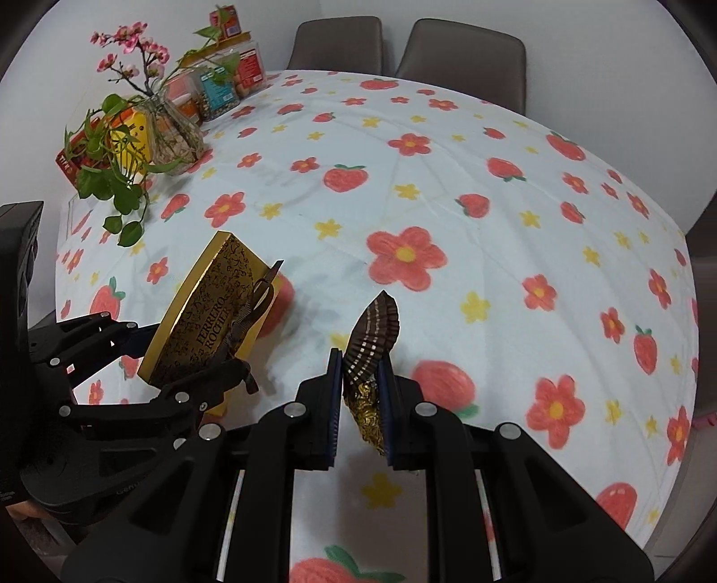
the spot at (551, 158) z-depth - 30 centimetres.
the spot at (451, 287) z-depth - 21 centimetres.
the spot at (374, 424) z-depth - 10 centimetres.
the spot at (547, 239) z-depth - 22 centimetres.
